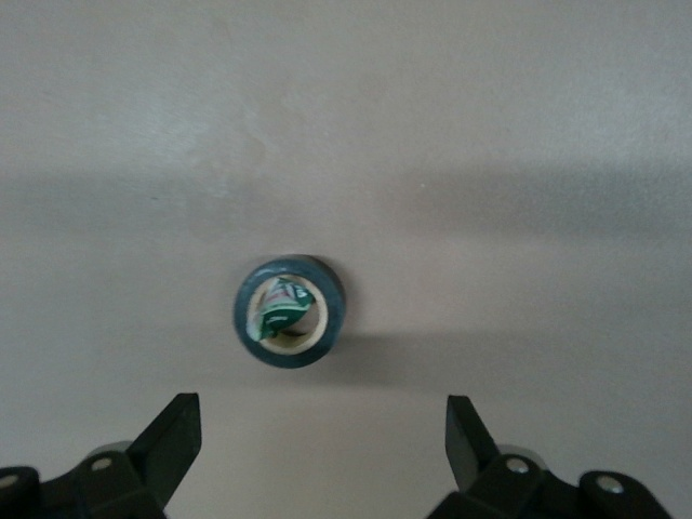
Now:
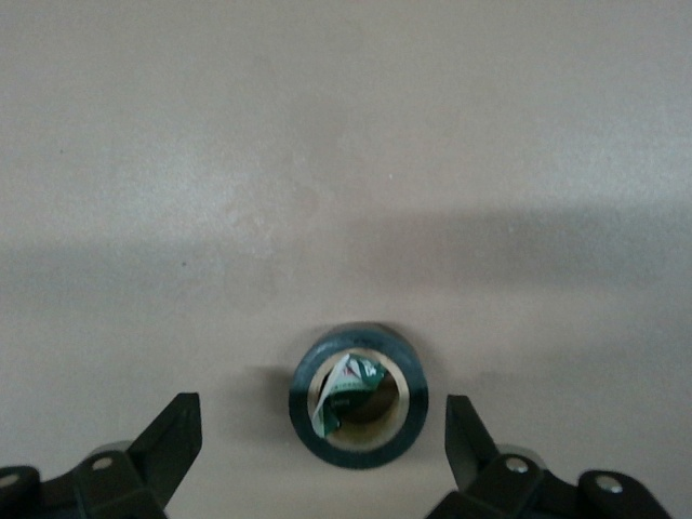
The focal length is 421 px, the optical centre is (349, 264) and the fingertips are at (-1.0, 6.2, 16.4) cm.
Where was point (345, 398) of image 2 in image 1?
[283, 315]
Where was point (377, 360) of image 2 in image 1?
[303, 285]
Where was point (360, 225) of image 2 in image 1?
[300, 174]
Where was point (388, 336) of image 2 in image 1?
[315, 266]
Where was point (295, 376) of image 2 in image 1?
[240, 294]
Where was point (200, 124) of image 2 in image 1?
[167, 77]
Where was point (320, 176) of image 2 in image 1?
[268, 130]
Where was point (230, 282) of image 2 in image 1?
[192, 216]
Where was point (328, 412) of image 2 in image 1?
[265, 324]
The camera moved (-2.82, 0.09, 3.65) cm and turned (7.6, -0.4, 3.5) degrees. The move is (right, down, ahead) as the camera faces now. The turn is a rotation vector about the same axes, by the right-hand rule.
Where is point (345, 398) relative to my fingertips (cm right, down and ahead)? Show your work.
Same point in image 1: (283, 315)
Lens distortion: small
Corrected for the turn = (283, 315) rotated by (-7.6, 0.4, -3.5) degrees = (289, 377)
Disparity in x = 289 - 345 = -56 px
Pixels from centre = 289 - 349 = -60 px
Depth = (focal length · move right - pixels from centre · move ahead) / disparity = (421 · (-2.82) - (-60) · 3.65) / (-56) = (-1187.22 - (-219)) / (-56) = -968.22 / (-56) = 17.3 cm
Right of the camera = (x - centre x) · depth / focal length = (345 - 349) · 17.3 / 421 = -0.2 cm
Down from the camera = (y - centre y) · depth / focal length = (398 - 264) · 17.3 / 421 = 5.5 cm
Offset = (right, down, depth) - fingertips = (-0.2, 5.5, 17.3) - (-1.0, 6.2, 16.4) = (0.8, -0.7, 0.9) cm
Would closing now pinch that exact spot? maybe
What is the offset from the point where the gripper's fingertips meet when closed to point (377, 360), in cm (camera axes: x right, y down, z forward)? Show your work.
Same point in image 1: (303, 285)
Lens distortion: small
Corrected for the turn = (303, 285) rotated by (-7.6, 0.4, -3.5) degrees = (308, 344)
Disparity in x = 308 - 377 = -69 px
Pixels from centre = 308 - 349 = -41 px
Depth = (focal length · move right - pixels from centre · move ahead) / disparity = (421 · (-2.82) - (-41) · 3.65) / (-69) = (-1187.22 - (-149.65)) / (-69) = -1037.57 / (-69) = 15.0 cm
Right of the camera = (x - centre x) · depth / focal length = (377 - 349) · 15.0 / 421 = 1.0 cm
Down from the camera = (y - centre y) · depth / focal length = (360 - 264) · 15.0 / 421 = 3.4 cm
Offset = (right, down, depth) - fingertips = (1.0, 3.4, 15.0) - (-1.0, 6.2, 16.4) = (2.0, -2.8, -1.4) cm
Would closing now pinch that exact spot? no
